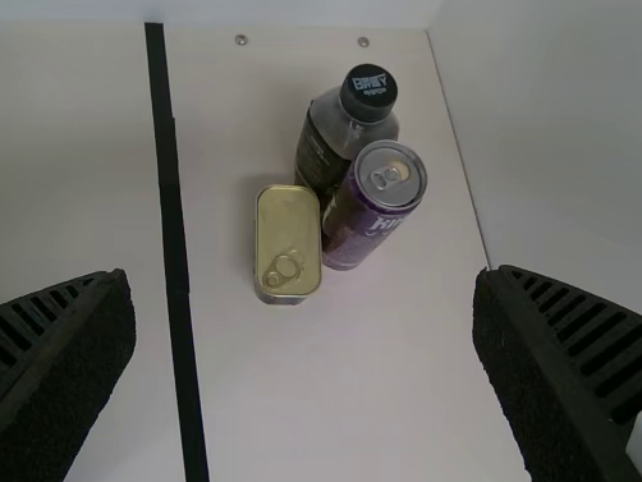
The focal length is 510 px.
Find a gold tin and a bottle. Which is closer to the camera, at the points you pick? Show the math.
Gold tin: at (288, 237), depth ≈ 43.3 cm
Bottle: at (342, 129), depth ≈ 38.1 cm
Depths: 38.1 < 43.3
Closer to the camera: bottle
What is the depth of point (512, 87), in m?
0.472
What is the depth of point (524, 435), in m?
0.084
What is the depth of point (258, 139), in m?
0.509
